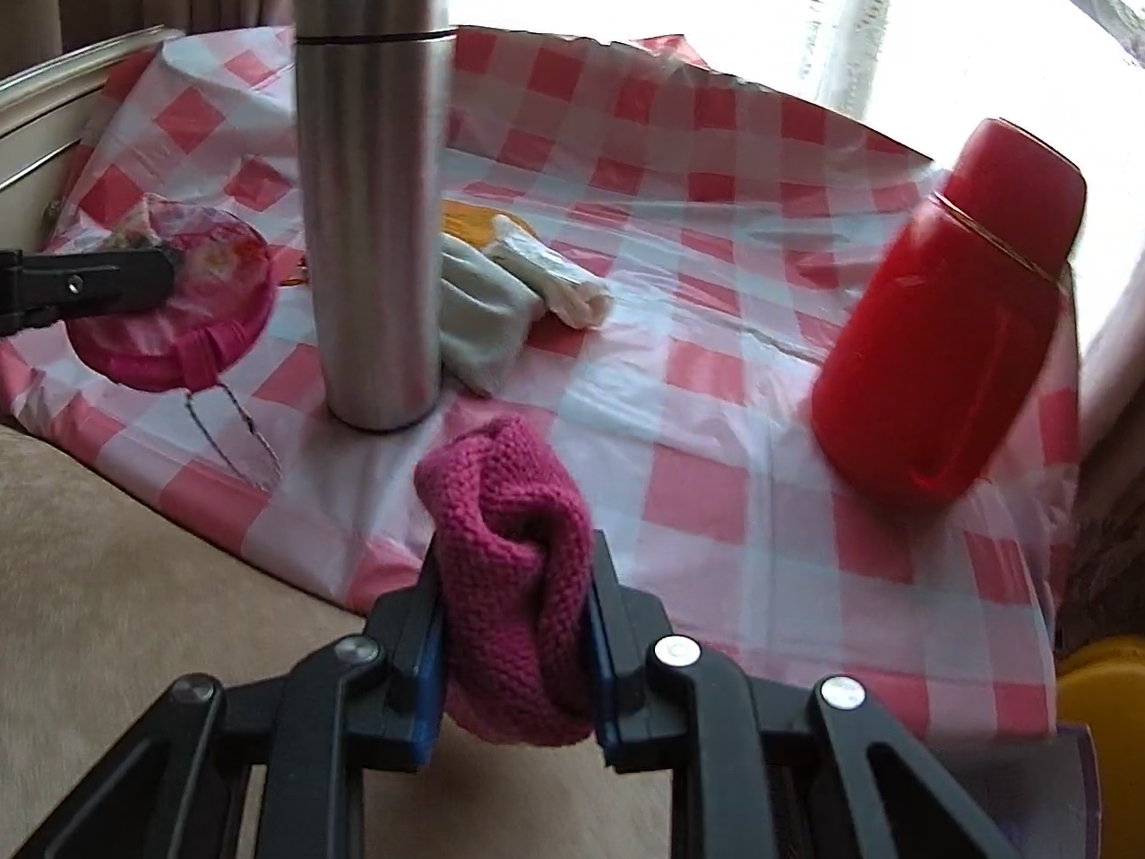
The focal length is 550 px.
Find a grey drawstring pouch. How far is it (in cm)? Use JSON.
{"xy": [485, 318], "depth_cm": 30.4}
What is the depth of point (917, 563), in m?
0.24
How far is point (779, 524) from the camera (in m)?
0.26
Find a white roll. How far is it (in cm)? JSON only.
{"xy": [556, 278], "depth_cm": 32.3}
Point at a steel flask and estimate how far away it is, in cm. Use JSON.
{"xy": [373, 188], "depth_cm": 18.8}
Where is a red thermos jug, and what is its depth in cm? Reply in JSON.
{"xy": [951, 314], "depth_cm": 20.5}
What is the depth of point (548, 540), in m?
0.10
